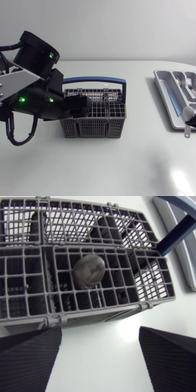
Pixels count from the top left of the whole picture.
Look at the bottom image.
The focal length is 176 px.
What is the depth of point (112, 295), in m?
0.18
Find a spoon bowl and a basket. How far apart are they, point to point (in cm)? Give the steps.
Spoon bowl: pixel (91, 269), depth ≈ 15.5 cm
Basket: pixel (77, 262), depth ≈ 16.4 cm
Gap across the image ≈ 1.6 cm
Depth gap = 16.4 - 15.5 = 0.9 cm
Straight-line distance = √(gap across the image² + depth gap²) = √(1.6² + 0.9²) = 1.8 cm
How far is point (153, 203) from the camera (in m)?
0.52
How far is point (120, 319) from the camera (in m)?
0.31
